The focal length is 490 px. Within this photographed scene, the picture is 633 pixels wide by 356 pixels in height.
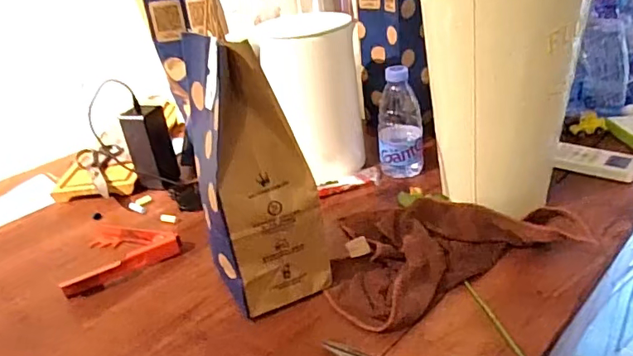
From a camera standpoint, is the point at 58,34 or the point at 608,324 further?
the point at 58,34

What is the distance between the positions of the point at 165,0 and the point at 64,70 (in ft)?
2.88

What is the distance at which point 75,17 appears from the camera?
1.38 m

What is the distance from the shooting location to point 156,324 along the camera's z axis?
0.52 meters

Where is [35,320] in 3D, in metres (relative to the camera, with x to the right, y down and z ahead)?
(-0.312, 0.159, 0.547)

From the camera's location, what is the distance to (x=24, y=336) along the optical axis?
1.727ft

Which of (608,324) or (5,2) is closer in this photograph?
(608,324)

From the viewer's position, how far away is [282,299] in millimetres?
512

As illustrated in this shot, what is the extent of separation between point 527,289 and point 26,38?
1353mm

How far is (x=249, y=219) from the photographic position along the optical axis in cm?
46.0

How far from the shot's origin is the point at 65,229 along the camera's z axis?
71.2 centimetres

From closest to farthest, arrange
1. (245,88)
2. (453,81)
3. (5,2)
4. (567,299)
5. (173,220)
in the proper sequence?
1. (245,88)
2. (567,299)
3. (453,81)
4. (173,220)
5. (5,2)

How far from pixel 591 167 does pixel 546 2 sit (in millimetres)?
284

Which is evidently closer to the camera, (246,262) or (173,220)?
(246,262)

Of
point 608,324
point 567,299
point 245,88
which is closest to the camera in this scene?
point 245,88

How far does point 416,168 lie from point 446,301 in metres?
0.30

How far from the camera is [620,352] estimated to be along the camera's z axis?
4.159 feet

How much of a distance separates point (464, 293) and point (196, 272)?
31.1cm

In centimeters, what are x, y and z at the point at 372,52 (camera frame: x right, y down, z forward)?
(9.7, -21.8, 85.8)

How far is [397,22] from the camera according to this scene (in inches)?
30.80

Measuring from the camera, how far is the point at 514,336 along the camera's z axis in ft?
1.48

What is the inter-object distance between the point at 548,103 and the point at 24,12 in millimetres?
1313

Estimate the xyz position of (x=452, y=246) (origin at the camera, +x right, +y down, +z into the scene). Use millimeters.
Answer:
(153, 77, 554)
